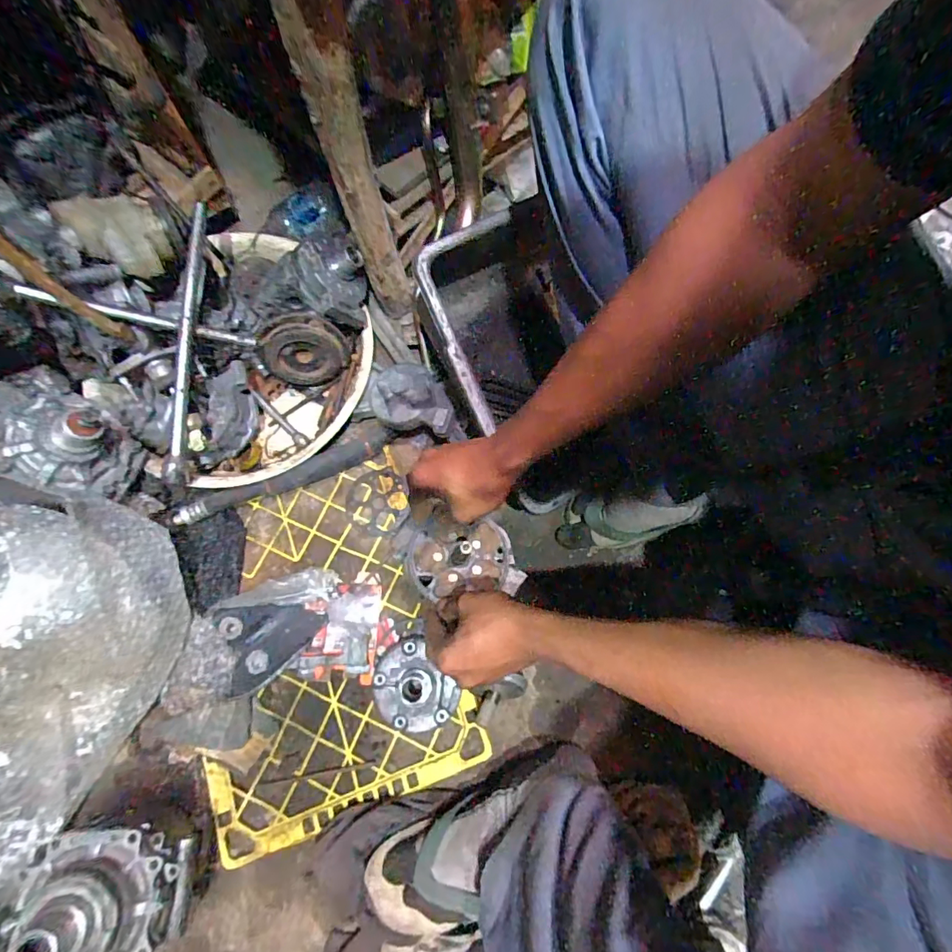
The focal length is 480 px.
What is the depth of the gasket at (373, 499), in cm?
65.6
